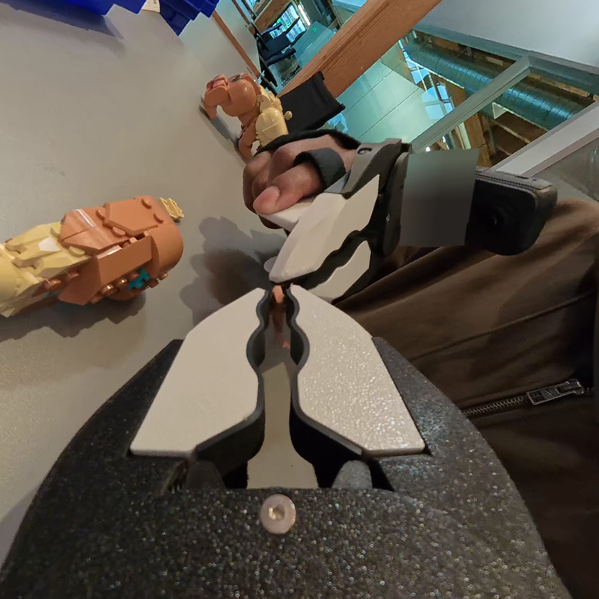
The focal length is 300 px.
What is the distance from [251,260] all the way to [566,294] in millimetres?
292

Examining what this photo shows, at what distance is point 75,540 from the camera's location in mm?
46

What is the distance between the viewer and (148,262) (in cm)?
13.2

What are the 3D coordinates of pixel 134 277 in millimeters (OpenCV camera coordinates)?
(-75, -10, 130)

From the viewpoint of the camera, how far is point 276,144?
0.231m

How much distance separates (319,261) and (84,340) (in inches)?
4.55

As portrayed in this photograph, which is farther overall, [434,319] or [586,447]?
[434,319]

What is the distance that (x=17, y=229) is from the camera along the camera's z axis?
0.415 feet

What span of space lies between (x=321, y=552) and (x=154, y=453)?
3.8cm

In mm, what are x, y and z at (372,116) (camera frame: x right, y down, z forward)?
(868, -2236, 3801)

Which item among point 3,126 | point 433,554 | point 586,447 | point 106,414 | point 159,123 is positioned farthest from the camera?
point 159,123

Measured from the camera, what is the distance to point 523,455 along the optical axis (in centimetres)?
23.2

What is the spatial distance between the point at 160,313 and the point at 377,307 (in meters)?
0.273

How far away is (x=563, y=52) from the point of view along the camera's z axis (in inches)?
93.95

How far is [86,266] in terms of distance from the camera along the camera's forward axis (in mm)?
109

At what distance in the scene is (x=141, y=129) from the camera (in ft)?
0.833

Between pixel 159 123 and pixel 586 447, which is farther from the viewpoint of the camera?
pixel 159 123

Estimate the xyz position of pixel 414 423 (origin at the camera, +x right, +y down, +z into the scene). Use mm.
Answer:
(27, 29, 70)

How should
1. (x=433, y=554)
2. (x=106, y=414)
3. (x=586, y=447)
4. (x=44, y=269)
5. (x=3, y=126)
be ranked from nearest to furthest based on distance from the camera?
(x=433, y=554)
(x=106, y=414)
(x=44, y=269)
(x=3, y=126)
(x=586, y=447)

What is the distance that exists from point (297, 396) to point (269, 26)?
21.124ft

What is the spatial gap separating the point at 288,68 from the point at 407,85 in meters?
1.992

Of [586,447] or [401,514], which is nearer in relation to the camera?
[401,514]

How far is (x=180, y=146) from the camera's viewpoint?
0.298 metres
